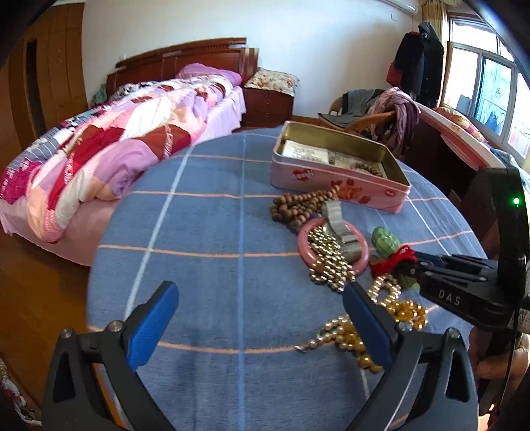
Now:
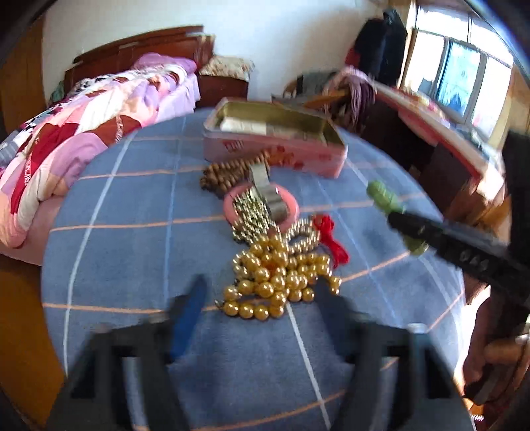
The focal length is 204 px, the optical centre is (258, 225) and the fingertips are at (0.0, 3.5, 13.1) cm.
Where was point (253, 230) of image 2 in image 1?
[335, 273]
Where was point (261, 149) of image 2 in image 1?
[331, 181]
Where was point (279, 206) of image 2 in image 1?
[355, 247]
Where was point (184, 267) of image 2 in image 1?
[260, 306]
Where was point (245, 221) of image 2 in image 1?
[324, 262]
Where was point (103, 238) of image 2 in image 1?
[165, 264]
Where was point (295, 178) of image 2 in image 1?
[361, 213]
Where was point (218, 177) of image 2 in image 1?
[291, 209]
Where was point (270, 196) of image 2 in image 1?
[347, 236]
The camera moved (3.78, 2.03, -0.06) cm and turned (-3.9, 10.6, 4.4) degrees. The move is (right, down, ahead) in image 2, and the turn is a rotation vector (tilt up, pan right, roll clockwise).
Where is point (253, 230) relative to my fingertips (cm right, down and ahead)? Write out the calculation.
Same point in image 1: (335, 273)
Lens distortion: too large to triangulate
Depth ≈ 18.0 cm
Right of the camera = (x - centre x) · depth / focal length = (253 - 258) · 18.0 / 204 = -0.4 cm
Down from the camera = (y - centre y) · depth / focal length = (230 - 225) · 18.0 / 204 = 0.4 cm
Offset = (right, down, depth) - fingertips = (-0.4, 0.4, 18.0) - (0.0, 3.5, 13.1) = (-0.4, -3.1, 4.9) cm
Between the fingers? no
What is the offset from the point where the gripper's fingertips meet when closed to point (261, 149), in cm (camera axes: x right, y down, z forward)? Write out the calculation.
Same point in image 1: (331, 181)
Lens distortion: too large to triangulate
Depth ≈ 25.0 cm
Right of the camera ≈ 0.3 cm
Down from the camera ≈ -9.9 cm
Offset = (right, down, depth) - fingertips = (0.3, -9.9, 25.0) - (0.0, 3.5, 13.1) = (0.3, -13.4, 11.9) cm
Between the fingers? no
